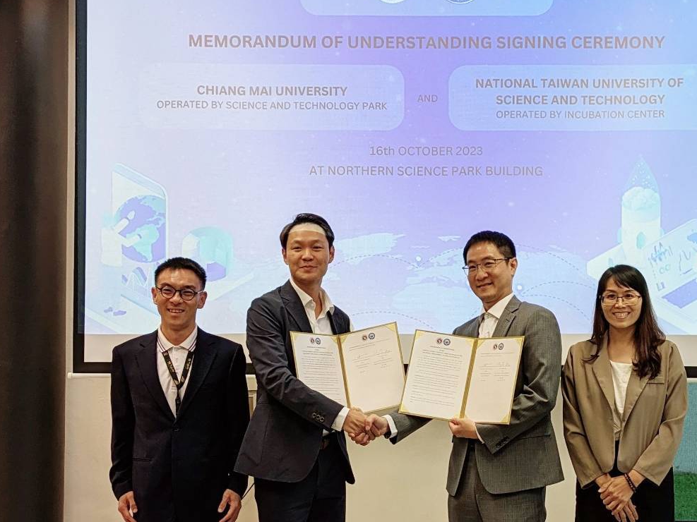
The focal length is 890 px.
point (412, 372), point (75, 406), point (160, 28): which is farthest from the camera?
point (75, 406)

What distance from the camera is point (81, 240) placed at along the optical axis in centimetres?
387

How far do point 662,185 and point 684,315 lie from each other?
58cm

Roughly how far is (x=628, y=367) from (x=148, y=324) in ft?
6.66

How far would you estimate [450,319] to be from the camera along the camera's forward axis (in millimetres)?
3865

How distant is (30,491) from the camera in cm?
439

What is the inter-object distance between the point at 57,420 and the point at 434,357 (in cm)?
237

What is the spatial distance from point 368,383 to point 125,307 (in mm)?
1366

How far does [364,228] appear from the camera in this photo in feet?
12.7

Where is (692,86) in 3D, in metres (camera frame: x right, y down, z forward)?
(1.49, -0.76, 3.82)

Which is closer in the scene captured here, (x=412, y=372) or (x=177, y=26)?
(x=412, y=372)

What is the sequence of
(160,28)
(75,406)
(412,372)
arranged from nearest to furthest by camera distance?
1. (412,372)
2. (160,28)
3. (75,406)

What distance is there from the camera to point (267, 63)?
390cm

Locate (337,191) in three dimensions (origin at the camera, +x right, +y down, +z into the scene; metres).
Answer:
(-0.05, -0.31, 3.89)

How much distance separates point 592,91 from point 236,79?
1.56 meters

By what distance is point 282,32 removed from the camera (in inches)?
153

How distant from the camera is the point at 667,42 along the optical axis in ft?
12.6

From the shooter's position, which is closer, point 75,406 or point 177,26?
point 177,26

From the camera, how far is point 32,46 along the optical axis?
14.4ft

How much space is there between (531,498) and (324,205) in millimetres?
1597

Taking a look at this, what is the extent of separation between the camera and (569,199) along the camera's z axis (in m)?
3.84

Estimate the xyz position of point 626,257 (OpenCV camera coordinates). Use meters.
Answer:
(1.21, -0.01, 3.82)
